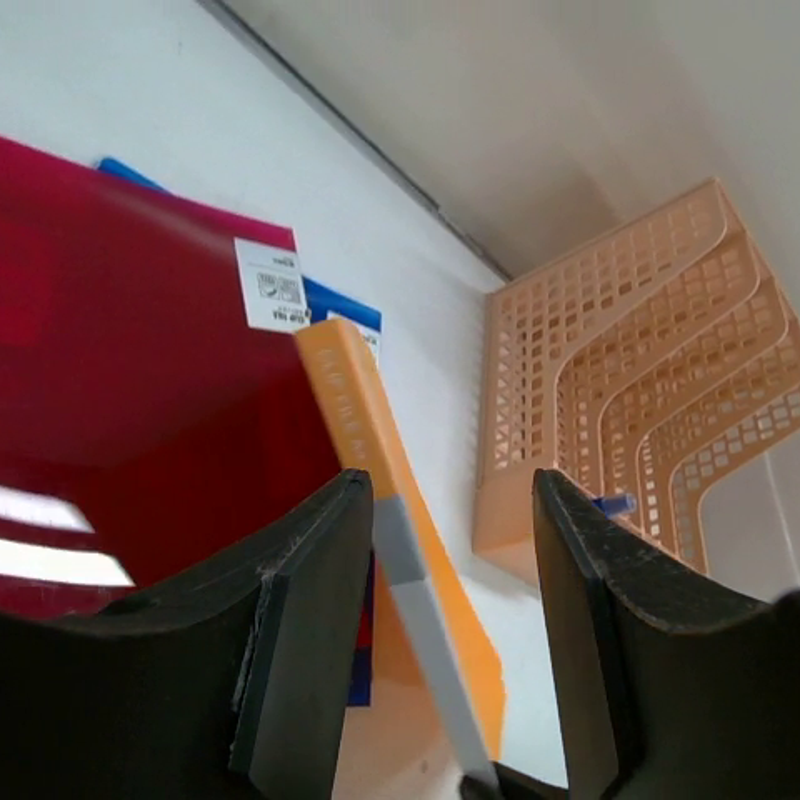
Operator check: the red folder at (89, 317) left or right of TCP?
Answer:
Left, that's it.
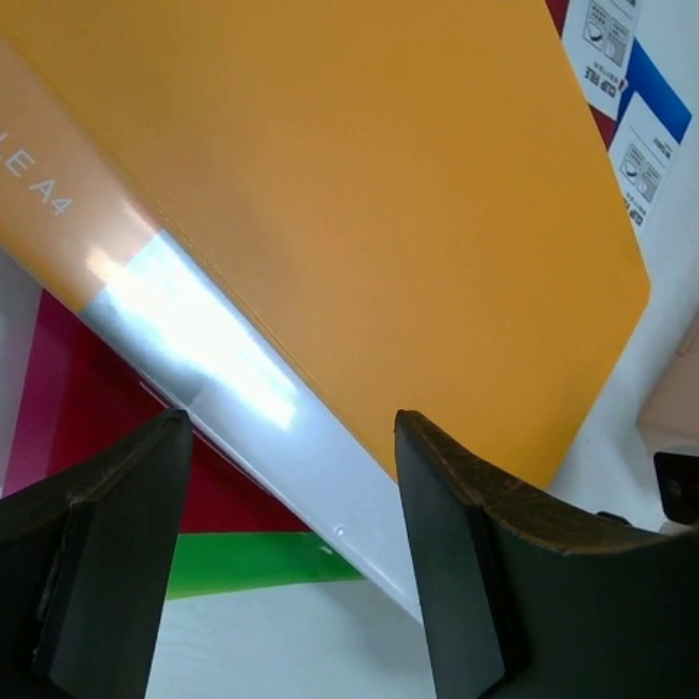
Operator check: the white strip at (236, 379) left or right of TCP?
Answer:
Left, that's it.
